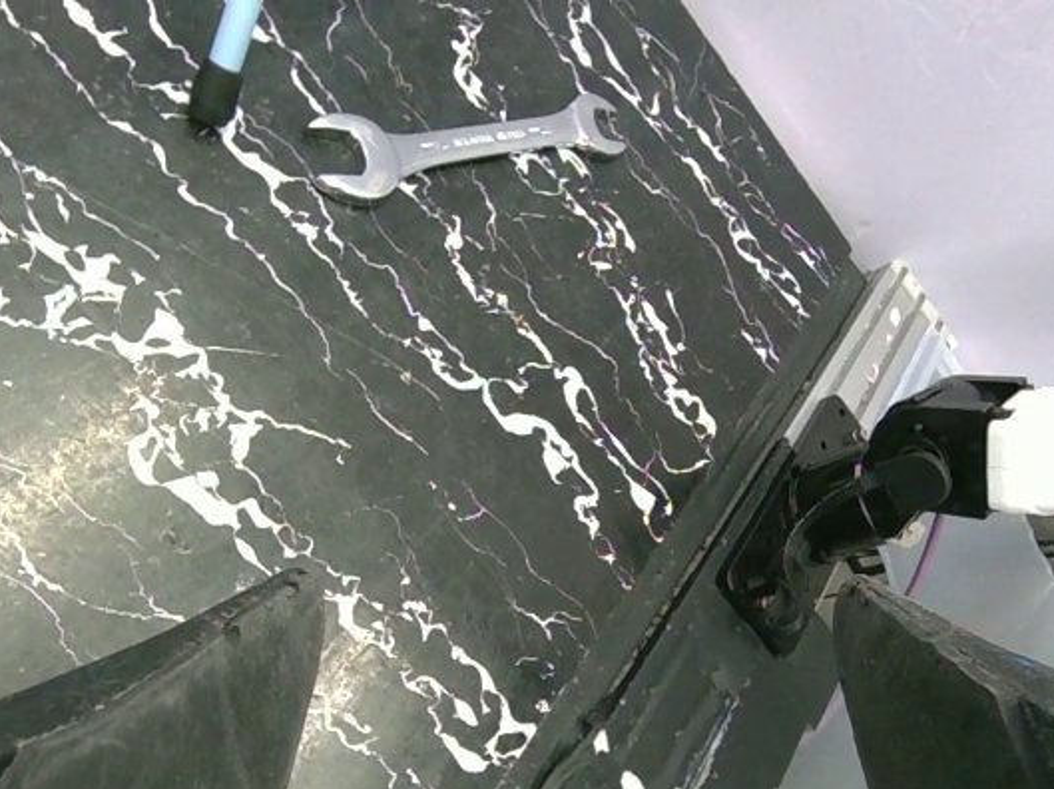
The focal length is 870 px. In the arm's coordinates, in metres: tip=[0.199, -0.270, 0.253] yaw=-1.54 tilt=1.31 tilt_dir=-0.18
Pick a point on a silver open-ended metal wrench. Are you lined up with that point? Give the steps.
Silver open-ended metal wrench: at (401, 154)
Spot straight below the gripper: (197, 706)
Gap right in the image: about 0.054 m
Gap up in the image: about 0.280 m
Image right, in the arm's axes = (cos(yaw), sin(yaw)) = (cos(-1.54), sin(-1.54)) = (0.031, -1.000)
Image up, in the arm's axes = (-sin(yaw), cos(yaw)) = (1.000, 0.031)
Move = gap right * image right + gap up * image up = 0.054 * (0.031, -1.000) + 0.280 * (1.000, 0.031) = (0.282, -0.045) m
Goal = tip + move = (0.199, -0.270) + (0.282, -0.045) = (0.481, -0.315) m
Distance to move = sqrt(0.282^2 + (-0.045)^2) = 0.286 m
Lined up (within 0.02 m)? 0.286 >= 0.02, so no
